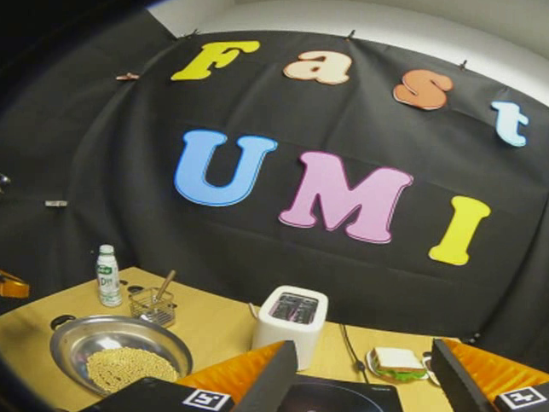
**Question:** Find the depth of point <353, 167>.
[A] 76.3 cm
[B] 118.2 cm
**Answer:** A

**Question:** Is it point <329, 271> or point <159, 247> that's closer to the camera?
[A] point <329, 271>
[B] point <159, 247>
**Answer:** A

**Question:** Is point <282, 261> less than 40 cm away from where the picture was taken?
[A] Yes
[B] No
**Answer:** B

